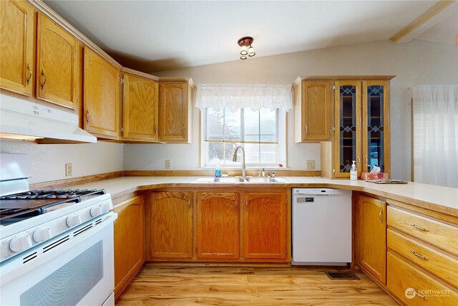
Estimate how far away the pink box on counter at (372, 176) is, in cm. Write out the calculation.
Edges: (360, 176), (388, 176)
Actual size ≈ 31.3 cm
Apparent size = 388 - 360 = 28 px
Focal length ≈ 210 px
Depth = focal length * actual size / apparent size = 210 * 31.3 / 28 = 234.8 cm
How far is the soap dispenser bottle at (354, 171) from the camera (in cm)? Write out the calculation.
Edges: (353, 160), (353, 180)
Actual size ≈ 22.4 cm
Apparent size = 180 - 160 = 20 px
Depth = focal length * actual size / apparent size = 210 * 22.4 / 20 = 235.2 cm
